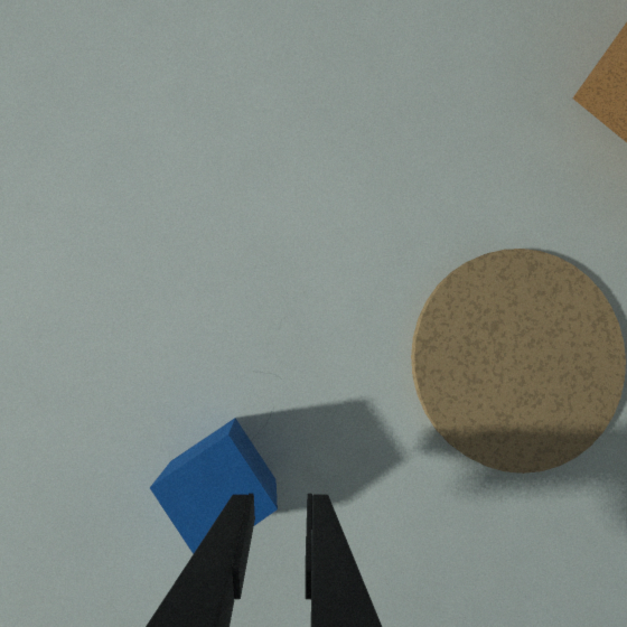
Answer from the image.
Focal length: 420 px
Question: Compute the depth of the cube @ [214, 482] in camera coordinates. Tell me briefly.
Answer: Somewhere near 12.7 cm.

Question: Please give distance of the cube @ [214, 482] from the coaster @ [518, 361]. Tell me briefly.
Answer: 12.0 cm or so.

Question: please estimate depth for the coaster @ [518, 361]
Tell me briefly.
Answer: About 16.4 cm.

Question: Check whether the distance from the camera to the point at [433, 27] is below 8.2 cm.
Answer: No.

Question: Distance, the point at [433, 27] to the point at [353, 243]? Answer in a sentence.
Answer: It's about 9.6 cm.

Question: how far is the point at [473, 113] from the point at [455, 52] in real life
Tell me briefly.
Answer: Estimated: 2.6 cm.

